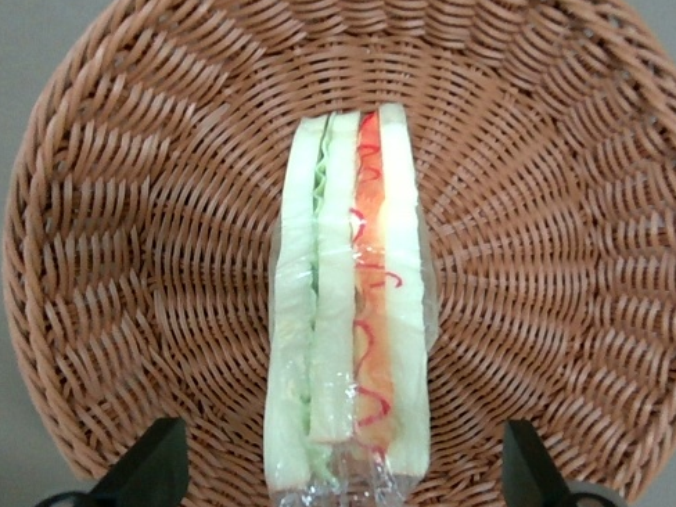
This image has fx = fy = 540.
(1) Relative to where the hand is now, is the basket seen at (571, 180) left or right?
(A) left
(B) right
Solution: B
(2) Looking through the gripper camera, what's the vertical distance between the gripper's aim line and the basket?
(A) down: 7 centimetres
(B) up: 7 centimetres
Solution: B
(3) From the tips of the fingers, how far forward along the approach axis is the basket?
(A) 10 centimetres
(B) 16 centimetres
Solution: A
